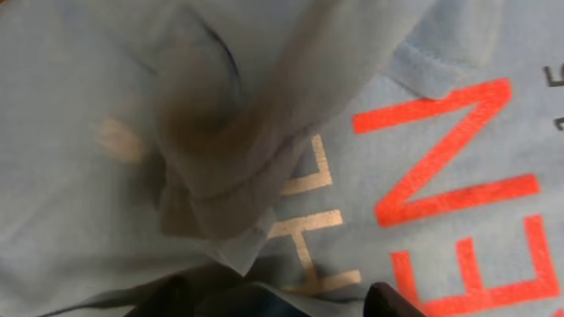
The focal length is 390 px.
Relative to the camera, point (506, 218) sits at a depth of 14.0 cm.
The photo places point (257, 169) at a depth of 13.1 cm.
Measured from the camera, point (363, 118) is 13.8 cm away.
A straight line from point (363, 118) to point (257, 169) would be 4.2 cm long.
The direct distance between point (506, 218) and point (69, 311) works out to 16.8 cm.
The z-distance from the camera to point (69, 311) is 15.0 cm.
Point (559, 121) sits 13.6 cm from the camera.
From where the picture was taken, point (520, 206) is about 13.9 cm away.
